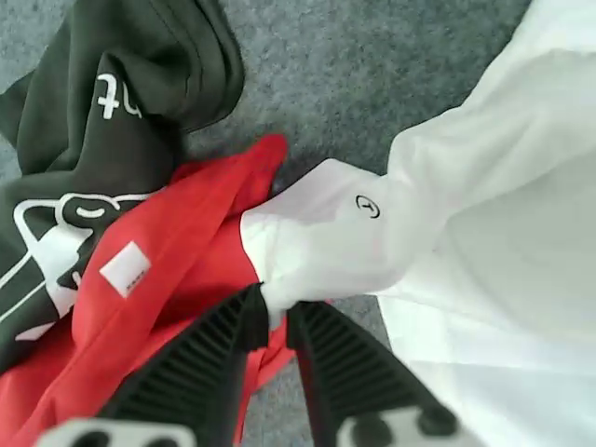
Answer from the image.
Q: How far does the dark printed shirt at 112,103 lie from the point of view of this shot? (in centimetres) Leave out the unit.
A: 17.4
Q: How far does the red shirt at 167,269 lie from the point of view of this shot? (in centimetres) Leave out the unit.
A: 15.6
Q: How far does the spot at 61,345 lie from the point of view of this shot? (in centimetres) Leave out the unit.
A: 17.2
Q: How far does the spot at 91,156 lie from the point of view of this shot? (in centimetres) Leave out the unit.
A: 17.3
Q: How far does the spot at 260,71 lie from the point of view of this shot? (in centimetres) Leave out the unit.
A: 20.6
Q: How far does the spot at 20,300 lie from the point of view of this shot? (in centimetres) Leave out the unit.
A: 17.5
